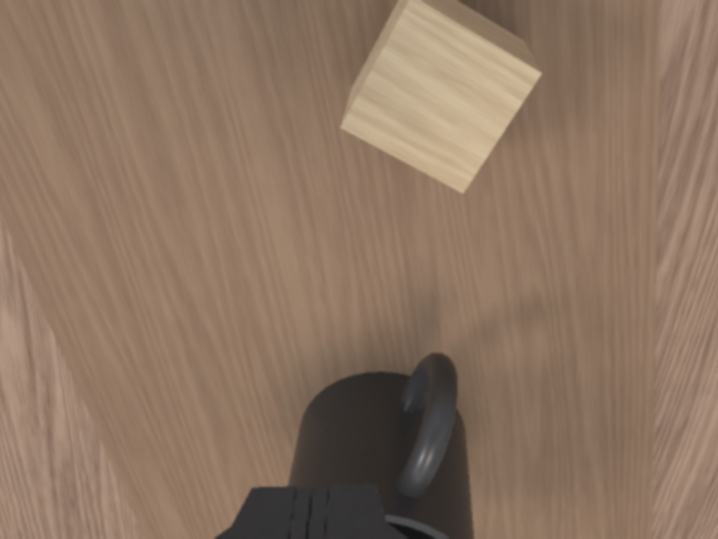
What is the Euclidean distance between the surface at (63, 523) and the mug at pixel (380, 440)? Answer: roughly 18.3 centimetres
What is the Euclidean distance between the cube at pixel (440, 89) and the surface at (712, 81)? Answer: roughly 10.0 centimetres
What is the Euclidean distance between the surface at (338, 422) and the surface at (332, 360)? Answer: roughly 3.0 centimetres
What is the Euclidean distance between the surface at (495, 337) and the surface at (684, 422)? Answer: roughly 9.2 centimetres
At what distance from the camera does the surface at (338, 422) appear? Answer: roughly 28.2 centimetres
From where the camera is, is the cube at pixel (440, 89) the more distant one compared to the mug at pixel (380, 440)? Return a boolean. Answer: false
